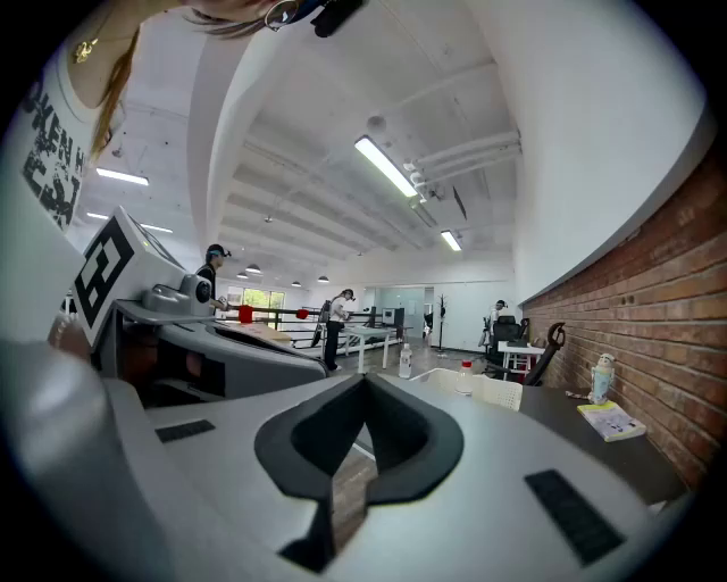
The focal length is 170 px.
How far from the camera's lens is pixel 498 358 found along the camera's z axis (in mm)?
2377

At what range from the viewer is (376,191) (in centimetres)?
316.7

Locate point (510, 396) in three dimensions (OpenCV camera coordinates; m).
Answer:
(0.529, 0.389, 0.456)

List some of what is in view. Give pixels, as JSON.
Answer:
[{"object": "small bottle", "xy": [602, 379]}]

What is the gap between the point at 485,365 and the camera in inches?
129.08

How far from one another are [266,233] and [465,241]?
20.701 ft

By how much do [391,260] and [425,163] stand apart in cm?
485.8

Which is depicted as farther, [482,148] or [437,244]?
[437,244]

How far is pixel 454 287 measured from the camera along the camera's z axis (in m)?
5.04

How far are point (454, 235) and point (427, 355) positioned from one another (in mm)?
3193

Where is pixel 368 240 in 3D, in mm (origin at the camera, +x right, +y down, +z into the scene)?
(101, -1782, 6042)

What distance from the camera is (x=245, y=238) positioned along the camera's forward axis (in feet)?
17.22

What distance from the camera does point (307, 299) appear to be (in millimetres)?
5921

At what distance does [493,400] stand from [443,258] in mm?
5506

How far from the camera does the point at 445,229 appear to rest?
139.88 inches

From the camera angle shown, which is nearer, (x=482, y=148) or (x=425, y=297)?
(x=482, y=148)

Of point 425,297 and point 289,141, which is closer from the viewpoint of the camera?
point 289,141

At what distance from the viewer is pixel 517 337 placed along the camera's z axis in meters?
2.56
